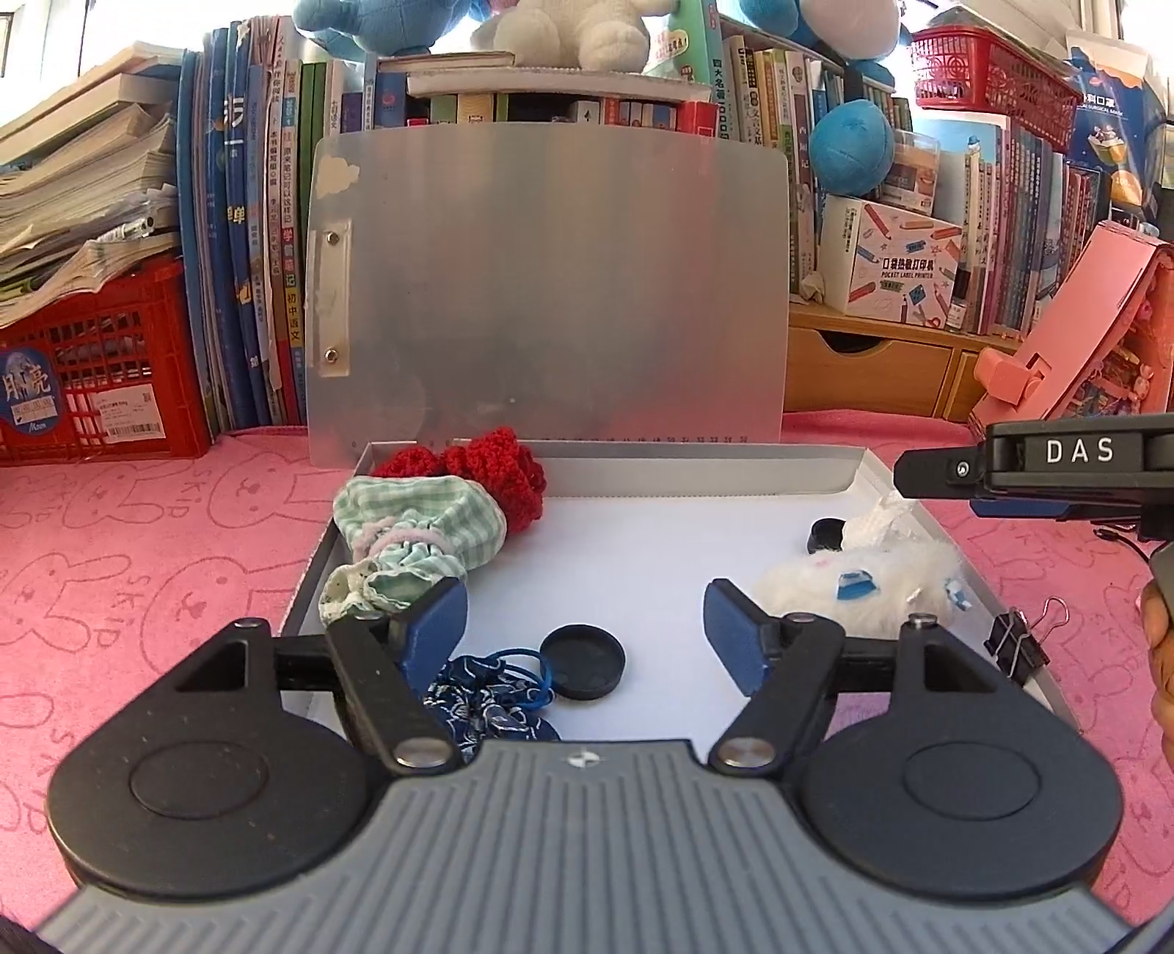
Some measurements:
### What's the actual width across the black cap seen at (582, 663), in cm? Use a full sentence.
The estimated width of the black cap seen at (582, 663) is 3.2 cm.

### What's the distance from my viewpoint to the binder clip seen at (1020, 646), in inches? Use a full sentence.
From the viewpoint of this photo, the binder clip seen at (1020, 646) is 6.7 in away.

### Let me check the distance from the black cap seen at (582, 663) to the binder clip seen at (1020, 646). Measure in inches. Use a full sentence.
A straight line from the black cap seen at (582, 663) to the binder clip seen at (1020, 646) would be 7.5 in long.

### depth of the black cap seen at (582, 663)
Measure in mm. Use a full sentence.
The camera sees the black cap seen at (582, 663) at a depth of 203 mm.

